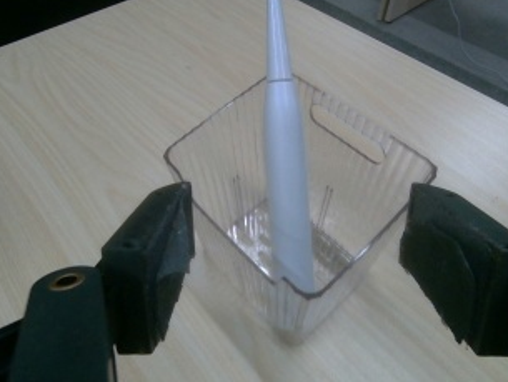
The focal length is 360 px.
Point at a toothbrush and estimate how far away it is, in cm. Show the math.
Position in the image: (285, 144)
Endpoints: (265, 138), (302, 136)
Size in the image = sqrt((302 - 265)^2 + (138 - 136)^2) = 37 px
Real size: about 2.1 cm
Distance from the camera = focal length * real size / size in the image = 360 * 2.1 / 37 = 20.4 cm
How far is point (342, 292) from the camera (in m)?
0.197
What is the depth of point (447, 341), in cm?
23.4
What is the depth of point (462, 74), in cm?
133.7
